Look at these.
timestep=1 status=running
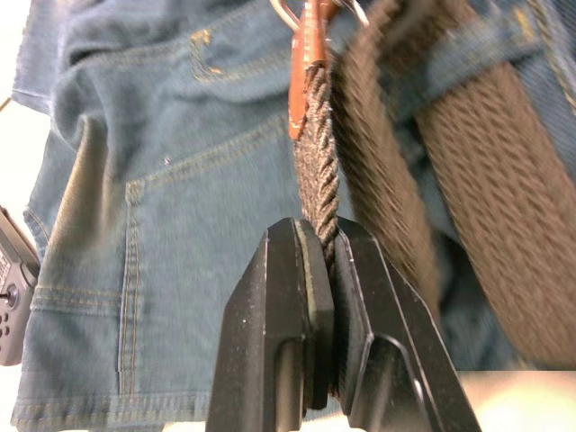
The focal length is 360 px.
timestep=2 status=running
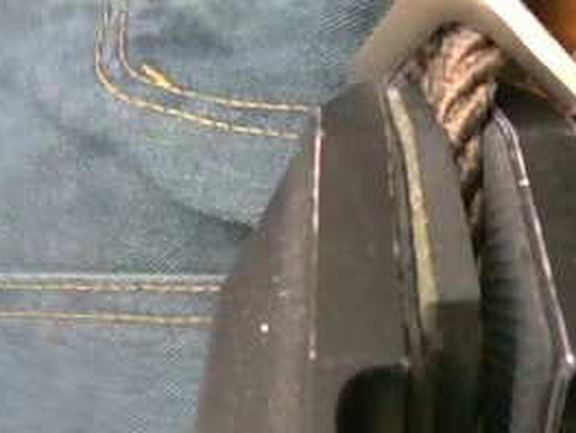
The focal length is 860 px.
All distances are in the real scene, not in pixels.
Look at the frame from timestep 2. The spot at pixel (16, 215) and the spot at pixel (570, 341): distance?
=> Roughly 17.3 centimetres.
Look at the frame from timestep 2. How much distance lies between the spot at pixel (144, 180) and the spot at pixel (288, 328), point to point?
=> Roughly 13.1 centimetres.
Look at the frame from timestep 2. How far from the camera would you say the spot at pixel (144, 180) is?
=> Roughly 19.1 centimetres.
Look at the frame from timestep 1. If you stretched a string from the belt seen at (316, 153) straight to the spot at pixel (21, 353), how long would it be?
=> Roughly 37.4 centimetres.
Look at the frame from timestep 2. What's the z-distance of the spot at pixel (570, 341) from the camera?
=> Roughly 6.1 centimetres.
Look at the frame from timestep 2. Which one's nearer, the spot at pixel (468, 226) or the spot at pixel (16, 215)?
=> The spot at pixel (468, 226).
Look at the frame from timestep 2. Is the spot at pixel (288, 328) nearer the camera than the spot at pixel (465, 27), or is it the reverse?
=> The spot at pixel (288, 328).
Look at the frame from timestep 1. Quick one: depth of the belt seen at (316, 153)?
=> Roughly 8.6 centimetres.
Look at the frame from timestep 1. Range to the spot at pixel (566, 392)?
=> Roughly 11.6 centimetres.
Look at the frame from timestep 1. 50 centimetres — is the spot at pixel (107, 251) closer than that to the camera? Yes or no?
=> Yes.
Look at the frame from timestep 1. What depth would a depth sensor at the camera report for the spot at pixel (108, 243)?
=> Roughly 25.3 centimetres.
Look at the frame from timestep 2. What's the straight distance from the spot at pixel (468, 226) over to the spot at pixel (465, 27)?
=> Roughly 2.7 centimetres.
